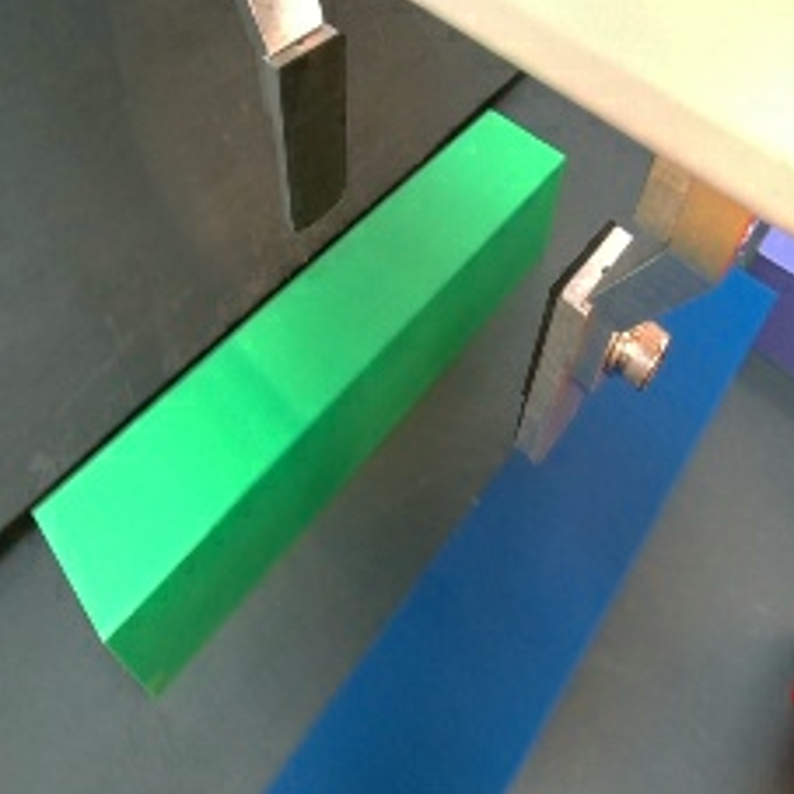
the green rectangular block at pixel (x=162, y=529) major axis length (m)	0.197
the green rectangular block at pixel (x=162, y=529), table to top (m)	0.037
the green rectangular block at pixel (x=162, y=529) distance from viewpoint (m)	0.139
